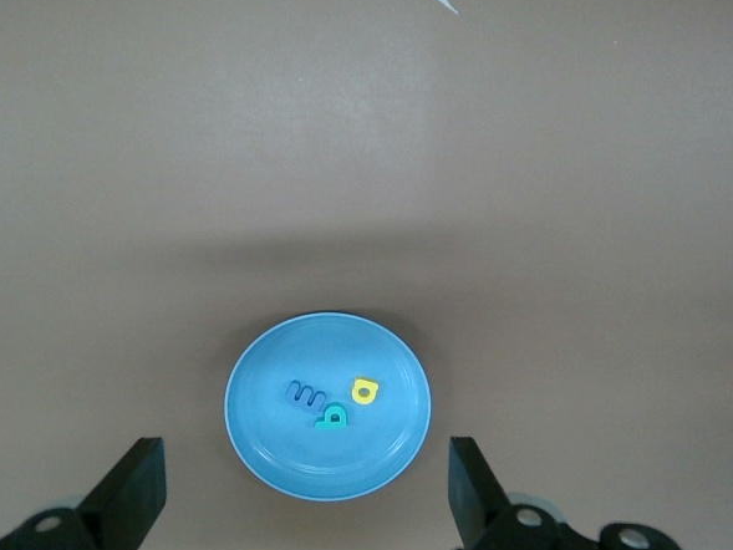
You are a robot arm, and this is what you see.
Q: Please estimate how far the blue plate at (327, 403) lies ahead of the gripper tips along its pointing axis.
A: 310 mm
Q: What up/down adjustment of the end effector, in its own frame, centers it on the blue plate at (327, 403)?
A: 103 mm down
